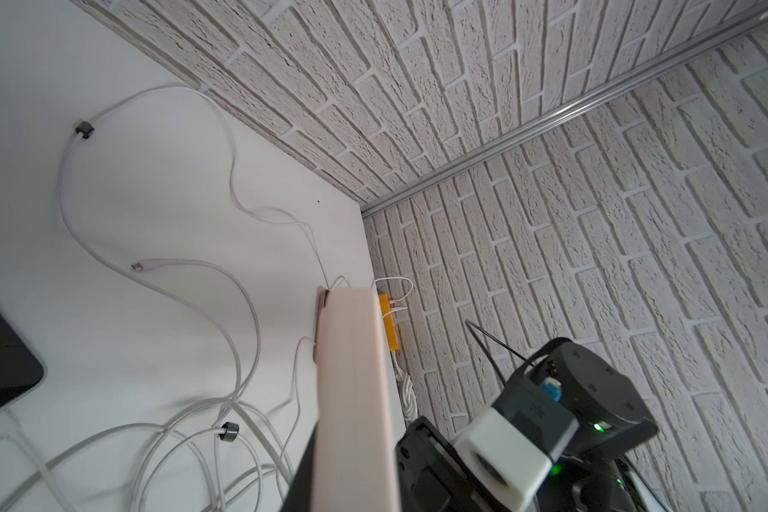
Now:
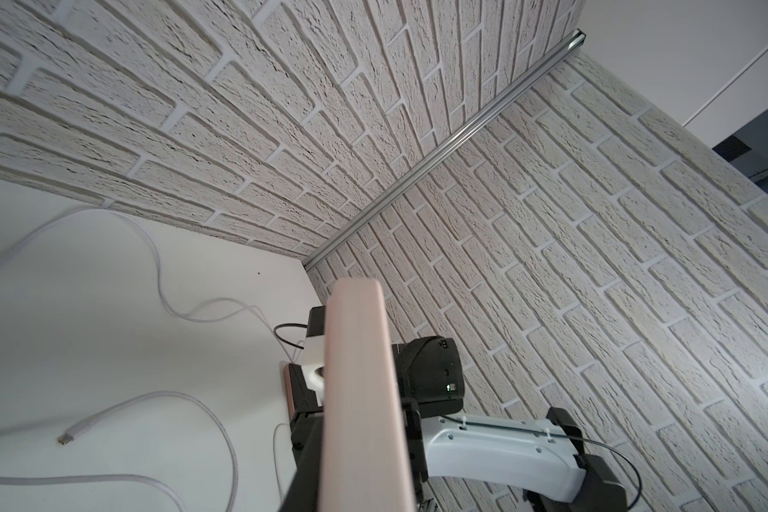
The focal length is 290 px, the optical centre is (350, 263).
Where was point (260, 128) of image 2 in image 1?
[355, 42]
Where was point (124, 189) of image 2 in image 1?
[219, 78]
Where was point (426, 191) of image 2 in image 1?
[511, 164]
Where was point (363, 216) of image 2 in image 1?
[434, 176]
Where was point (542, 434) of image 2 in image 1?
moved
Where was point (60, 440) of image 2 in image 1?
[133, 265]
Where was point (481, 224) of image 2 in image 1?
[565, 214]
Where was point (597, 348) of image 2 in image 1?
[660, 384]
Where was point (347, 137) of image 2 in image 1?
[443, 77]
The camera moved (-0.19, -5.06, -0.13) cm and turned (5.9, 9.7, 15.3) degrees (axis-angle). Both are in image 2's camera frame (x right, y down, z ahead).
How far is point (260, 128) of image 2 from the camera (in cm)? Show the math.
In image 1: (355, 42)
Lens distortion: small, but non-square pixels can throw off triangulation
Estimated depth ≈ 47.7 cm
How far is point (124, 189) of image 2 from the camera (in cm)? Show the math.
In image 1: (219, 78)
Lens distortion: small, but non-square pixels can throw off triangulation
Estimated depth ≈ 44.3 cm
